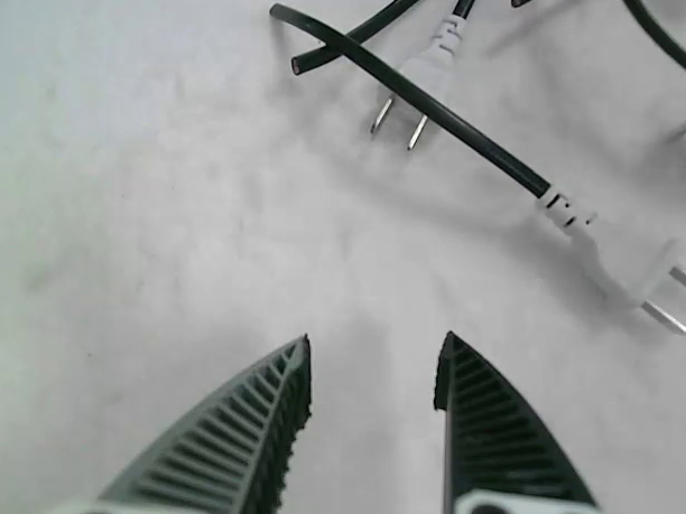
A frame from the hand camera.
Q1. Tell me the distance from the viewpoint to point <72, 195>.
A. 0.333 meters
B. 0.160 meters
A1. B. 0.160 meters

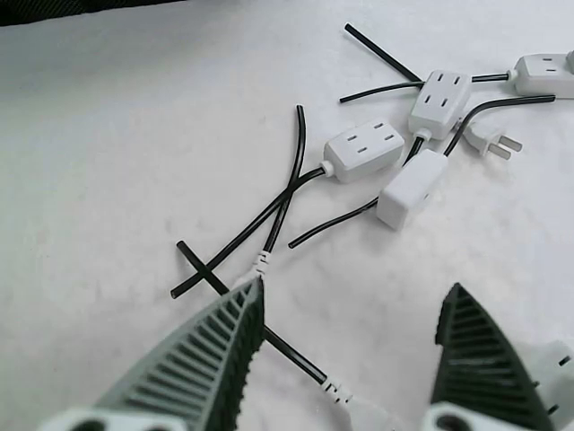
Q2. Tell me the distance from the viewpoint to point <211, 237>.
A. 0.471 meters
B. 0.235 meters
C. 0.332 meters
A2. B. 0.235 meters

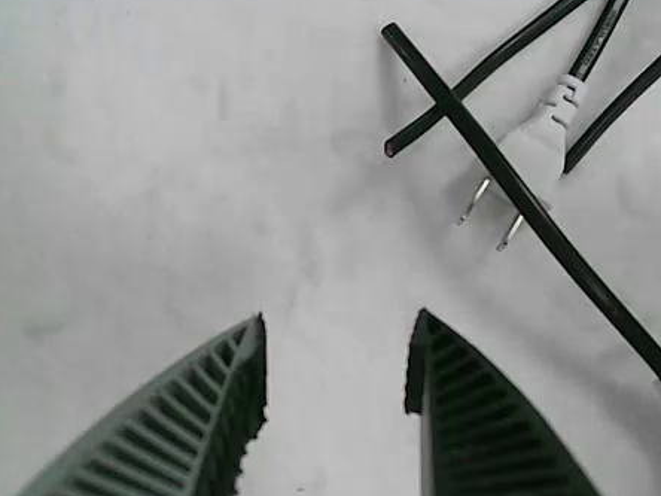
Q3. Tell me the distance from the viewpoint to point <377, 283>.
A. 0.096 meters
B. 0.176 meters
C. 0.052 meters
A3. B. 0.176 meters

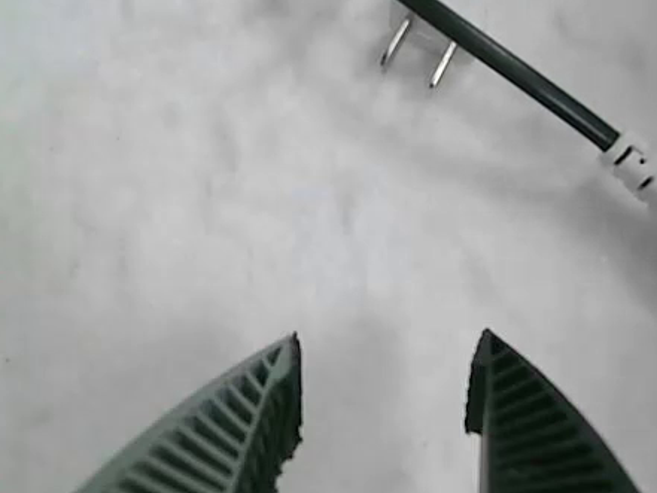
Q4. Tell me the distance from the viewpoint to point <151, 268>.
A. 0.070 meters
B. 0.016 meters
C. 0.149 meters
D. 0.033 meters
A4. C. 0.149 meters

